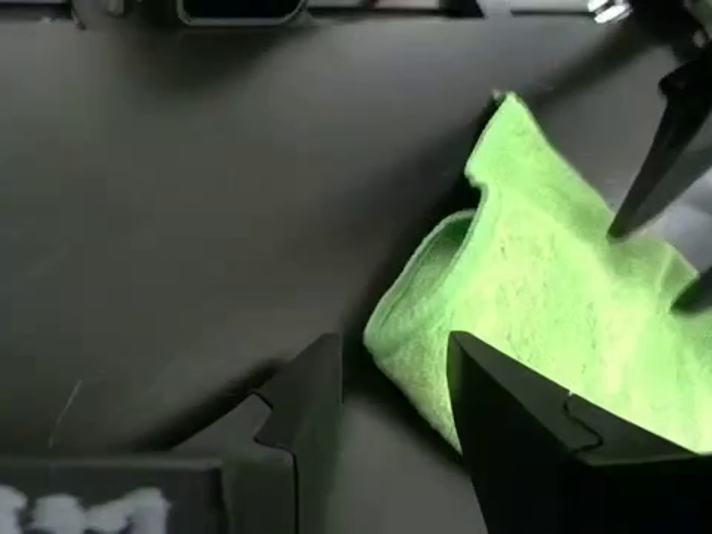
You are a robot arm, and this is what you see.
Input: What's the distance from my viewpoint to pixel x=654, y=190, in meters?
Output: 0.172 m
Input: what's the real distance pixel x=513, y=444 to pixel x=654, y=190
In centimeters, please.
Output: 14.1 cm
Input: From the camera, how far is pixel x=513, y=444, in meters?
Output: 0.072 m
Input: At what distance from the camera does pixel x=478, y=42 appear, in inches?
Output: 8.7 in
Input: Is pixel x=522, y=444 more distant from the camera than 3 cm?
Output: Yep
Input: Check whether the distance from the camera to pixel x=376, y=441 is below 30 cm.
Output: Yep
